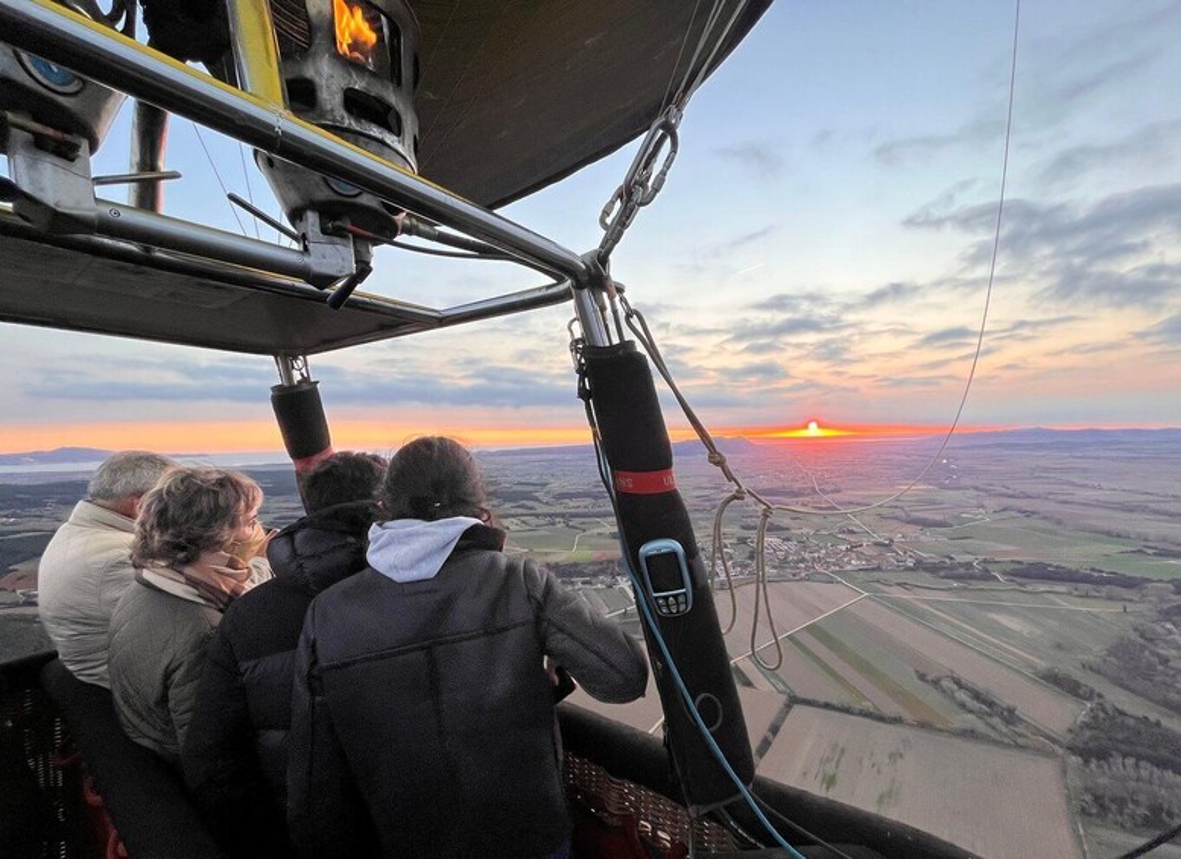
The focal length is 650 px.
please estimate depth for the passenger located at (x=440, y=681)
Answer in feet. 3.7
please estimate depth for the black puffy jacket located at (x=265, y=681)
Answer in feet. 4.0
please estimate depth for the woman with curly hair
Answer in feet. 4.5
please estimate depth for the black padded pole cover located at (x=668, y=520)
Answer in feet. 4.1
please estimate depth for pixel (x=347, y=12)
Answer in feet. 3.3
